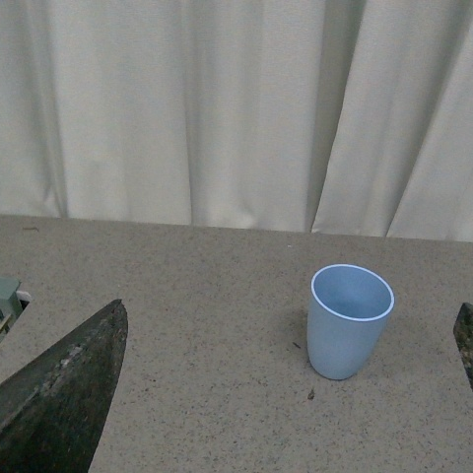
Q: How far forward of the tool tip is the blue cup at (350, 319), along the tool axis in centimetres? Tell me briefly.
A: Approx. 18.1 centimeters.
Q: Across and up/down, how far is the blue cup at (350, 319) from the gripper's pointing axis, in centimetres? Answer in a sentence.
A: The gripper should go 8.2 centimeters right and 15.7 centimeters down.
